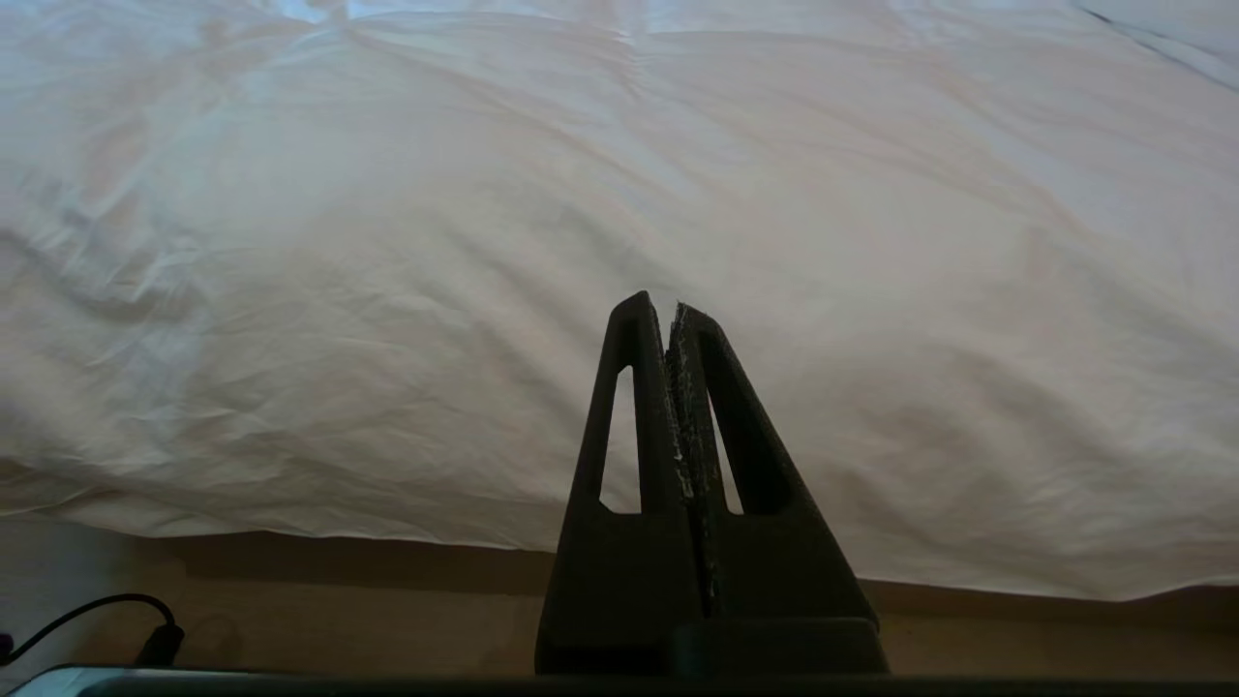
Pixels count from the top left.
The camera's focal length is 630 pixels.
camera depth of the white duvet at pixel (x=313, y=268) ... 14.7 in.
